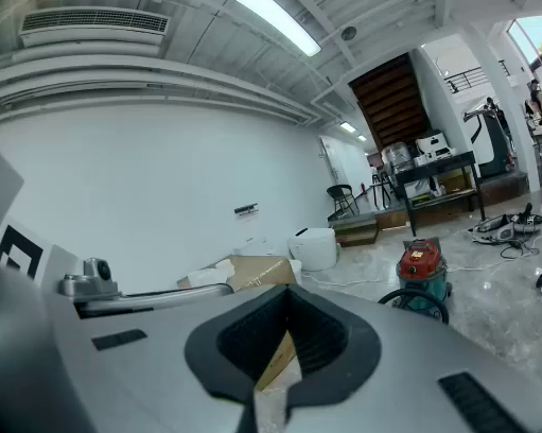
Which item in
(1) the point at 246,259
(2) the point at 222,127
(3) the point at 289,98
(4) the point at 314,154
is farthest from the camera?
(4) the point at 314,154

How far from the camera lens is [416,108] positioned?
2213 millimetres

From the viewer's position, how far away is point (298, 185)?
8.950 ft

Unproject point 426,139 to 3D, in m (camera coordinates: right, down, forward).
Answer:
(2.863, -1.398, 1.970)

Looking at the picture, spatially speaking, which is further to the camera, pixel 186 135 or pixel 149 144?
pixel 186 135

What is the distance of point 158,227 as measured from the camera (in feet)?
4.184

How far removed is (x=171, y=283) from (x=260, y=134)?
228.8 cm

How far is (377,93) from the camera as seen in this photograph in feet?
7.359

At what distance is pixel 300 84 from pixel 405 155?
244.0 cm

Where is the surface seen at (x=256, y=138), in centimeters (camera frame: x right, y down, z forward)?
(-24.2, -117.7, 227.3)

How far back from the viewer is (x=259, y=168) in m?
2.202

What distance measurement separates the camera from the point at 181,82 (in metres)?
1.283

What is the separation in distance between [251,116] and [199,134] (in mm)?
1050

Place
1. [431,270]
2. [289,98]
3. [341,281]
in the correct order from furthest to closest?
[289,98]
[341,281]
[431,270]

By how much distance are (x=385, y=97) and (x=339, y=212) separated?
273.8cm

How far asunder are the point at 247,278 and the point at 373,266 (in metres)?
1.383

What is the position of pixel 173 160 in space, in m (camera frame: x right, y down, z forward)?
(-0.993, -0.542, 1.450)

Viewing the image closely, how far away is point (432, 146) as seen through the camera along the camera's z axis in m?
1.912

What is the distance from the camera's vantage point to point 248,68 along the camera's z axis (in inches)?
65.85

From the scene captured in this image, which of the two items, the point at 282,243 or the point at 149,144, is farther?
the point at 282,243

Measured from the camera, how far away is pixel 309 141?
3.387 meters

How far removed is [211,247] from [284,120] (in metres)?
2.772
